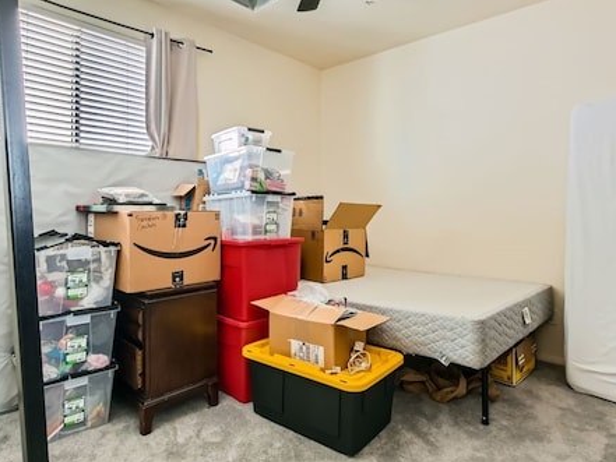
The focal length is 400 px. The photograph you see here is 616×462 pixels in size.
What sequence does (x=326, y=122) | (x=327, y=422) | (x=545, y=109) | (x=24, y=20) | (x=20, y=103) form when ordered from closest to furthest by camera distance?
(x=20, y=103)
(x=327, y=422)
(x=24, y=20)
(x=545, y=109)
(x=326, y=122)

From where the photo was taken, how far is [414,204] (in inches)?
140

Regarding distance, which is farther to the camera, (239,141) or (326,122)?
(326,122)

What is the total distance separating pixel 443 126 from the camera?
11.0 feet

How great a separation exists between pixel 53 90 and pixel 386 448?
268cm

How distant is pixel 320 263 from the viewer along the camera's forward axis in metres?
2.87

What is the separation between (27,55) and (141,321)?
1703mm

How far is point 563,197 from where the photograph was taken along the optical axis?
2818 mm

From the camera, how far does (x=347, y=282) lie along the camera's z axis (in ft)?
9.67

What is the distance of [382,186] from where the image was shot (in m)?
3.77

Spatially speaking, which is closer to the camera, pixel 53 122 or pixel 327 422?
pixel 327 422

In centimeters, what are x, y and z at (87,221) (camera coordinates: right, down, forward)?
(-133, -6, 242)

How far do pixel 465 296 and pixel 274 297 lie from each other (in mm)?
1145

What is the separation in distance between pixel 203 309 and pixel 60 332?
67cm

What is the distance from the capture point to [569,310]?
8.21 ft

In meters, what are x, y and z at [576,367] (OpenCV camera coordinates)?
(1.59, 0.81, 2.47)

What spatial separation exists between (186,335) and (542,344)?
249 centimetres

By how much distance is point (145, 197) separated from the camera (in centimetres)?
234

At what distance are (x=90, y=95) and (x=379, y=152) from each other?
2.42 metres

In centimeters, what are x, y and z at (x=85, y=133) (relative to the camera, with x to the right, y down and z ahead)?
(-142, -63, 253)

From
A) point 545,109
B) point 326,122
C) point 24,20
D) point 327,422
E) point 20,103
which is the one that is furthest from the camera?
point 326,122

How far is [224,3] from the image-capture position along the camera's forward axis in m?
2.79
